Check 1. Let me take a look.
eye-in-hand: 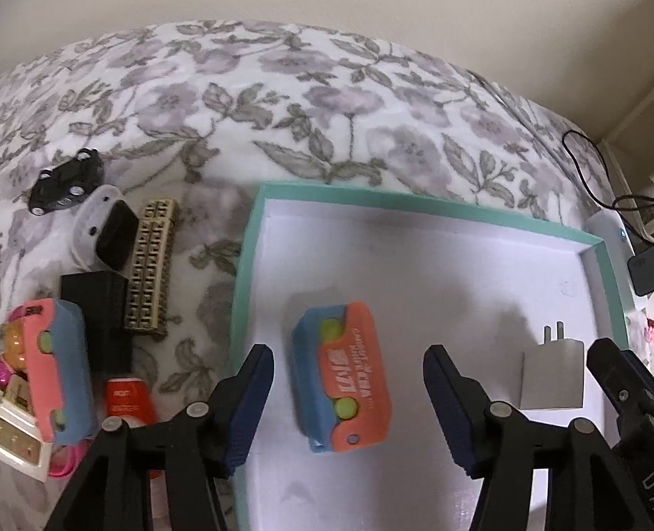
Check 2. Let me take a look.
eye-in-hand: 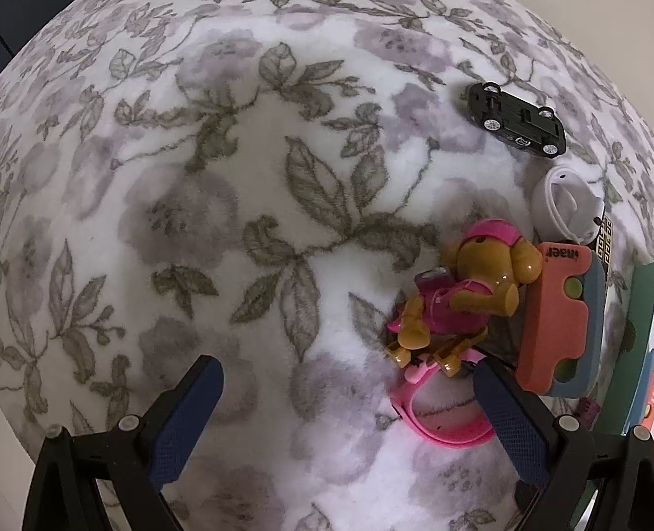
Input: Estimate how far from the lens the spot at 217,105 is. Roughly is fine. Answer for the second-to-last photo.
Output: The depth is 8 inches.
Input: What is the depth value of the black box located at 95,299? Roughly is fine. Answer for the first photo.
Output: About 5 inches from the camera.
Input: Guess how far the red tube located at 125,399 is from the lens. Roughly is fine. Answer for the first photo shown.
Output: The red tube located at 125,399 sits about 4 inches away.
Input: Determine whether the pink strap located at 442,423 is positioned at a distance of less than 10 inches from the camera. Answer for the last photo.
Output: yep
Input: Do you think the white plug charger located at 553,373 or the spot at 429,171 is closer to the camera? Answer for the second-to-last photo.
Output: Looks like the white plug charger located at 553,373.
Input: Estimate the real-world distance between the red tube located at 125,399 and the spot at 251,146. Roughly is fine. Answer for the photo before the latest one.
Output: Roughly 7 inches.
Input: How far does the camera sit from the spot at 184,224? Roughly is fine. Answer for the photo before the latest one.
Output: It's about 7 inches away.
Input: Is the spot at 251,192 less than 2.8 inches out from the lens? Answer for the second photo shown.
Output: nope
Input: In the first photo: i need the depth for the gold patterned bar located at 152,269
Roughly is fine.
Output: It's about 6 inches away.
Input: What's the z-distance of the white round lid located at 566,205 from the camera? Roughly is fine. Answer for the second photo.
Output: About 6 inches.
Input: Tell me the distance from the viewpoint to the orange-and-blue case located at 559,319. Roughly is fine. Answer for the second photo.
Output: Estimated at 4 inches.
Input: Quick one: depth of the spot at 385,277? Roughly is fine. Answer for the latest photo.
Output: Estimated at 6 inches.
